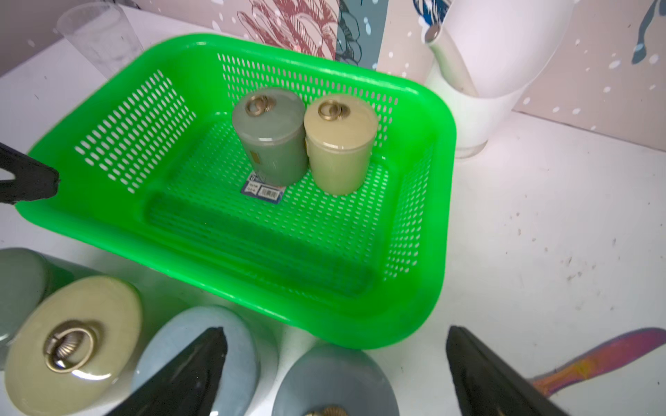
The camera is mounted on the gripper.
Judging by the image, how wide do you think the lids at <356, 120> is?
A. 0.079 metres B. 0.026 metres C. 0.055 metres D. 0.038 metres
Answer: A
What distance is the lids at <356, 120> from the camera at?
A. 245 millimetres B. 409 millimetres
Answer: A
